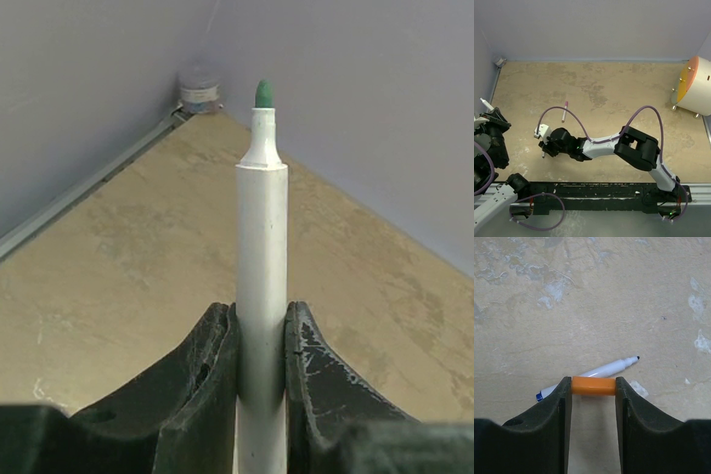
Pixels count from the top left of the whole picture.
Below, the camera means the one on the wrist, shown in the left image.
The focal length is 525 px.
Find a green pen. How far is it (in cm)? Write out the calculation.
Pixel: (262, 233)
Edges: (236, 294), (285, 294)
Span in pixels = 285 − 236 = 49 px
Actual span ≈ 1.2 cm
Distance = focal length × actual span / span in pixels = 525 × 1.2 / 49 = 12.9 cm
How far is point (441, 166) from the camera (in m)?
0.73
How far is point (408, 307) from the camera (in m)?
0.69
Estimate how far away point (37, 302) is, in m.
0.48
